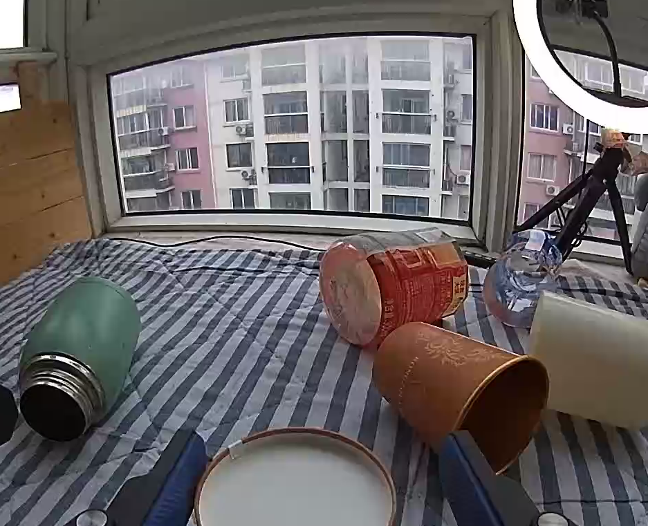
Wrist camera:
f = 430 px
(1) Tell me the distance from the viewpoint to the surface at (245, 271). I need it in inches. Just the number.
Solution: 18.7
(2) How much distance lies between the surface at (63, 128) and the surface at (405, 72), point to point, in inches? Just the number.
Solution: 22.6
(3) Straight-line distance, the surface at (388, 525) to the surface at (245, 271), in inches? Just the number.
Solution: 15.9
